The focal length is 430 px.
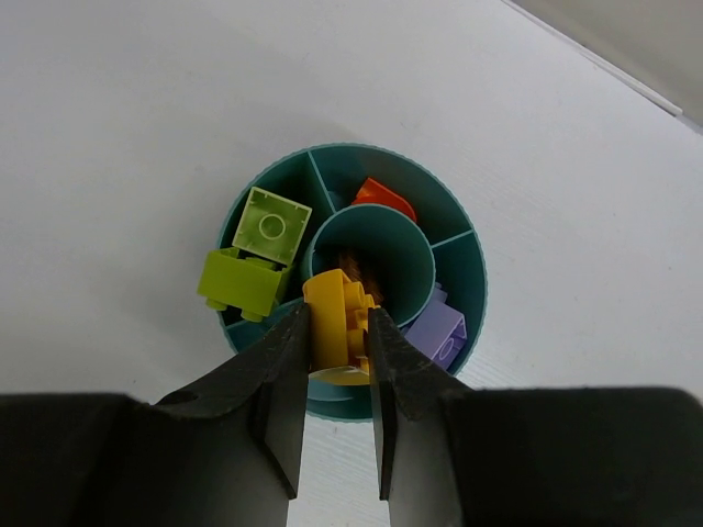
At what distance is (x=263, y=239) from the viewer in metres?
0.214

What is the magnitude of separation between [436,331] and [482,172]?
0.203 metres

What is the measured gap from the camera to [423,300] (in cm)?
20.8

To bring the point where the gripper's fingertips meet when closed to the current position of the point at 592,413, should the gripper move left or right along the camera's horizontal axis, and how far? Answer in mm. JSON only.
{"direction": "right", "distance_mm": 24}

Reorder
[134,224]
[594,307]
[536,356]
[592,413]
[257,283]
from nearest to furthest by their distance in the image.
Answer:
1. [592,413]
2. [257,283]
3. [134,224]
4. [536,356]
5. [594,307]

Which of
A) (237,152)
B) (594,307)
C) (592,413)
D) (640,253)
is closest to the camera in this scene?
(592,413)

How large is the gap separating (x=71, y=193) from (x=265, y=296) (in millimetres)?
193

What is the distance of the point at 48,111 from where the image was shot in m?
0.289

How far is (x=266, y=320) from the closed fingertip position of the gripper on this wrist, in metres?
0.055

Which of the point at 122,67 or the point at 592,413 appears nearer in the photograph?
the point at 592,413

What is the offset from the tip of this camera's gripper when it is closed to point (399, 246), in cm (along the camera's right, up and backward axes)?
(3.0, 2.9, -8.1)

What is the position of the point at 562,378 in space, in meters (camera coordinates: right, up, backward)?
(0.172, -0.090, -0.353)

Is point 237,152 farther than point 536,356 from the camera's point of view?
No

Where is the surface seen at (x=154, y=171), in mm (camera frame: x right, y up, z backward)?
(-141, 69, -300)

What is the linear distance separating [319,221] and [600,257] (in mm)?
285

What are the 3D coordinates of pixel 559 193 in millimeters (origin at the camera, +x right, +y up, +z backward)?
(186, 69, -387)

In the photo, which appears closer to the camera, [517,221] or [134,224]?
[134,224]

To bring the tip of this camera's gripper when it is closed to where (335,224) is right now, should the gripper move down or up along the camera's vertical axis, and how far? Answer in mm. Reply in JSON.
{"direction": "up", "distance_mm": 38}

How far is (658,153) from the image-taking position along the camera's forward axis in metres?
0.430

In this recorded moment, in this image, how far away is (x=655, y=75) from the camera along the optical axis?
1.496 ft

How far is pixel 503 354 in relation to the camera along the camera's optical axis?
34.3 cm

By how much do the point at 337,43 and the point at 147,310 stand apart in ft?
0.851

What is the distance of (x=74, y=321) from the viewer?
0.270 meters

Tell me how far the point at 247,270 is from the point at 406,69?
0.272 metres

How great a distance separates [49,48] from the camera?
0.297 meters

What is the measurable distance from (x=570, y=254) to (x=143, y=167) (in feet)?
1.158

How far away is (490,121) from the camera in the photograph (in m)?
0.382
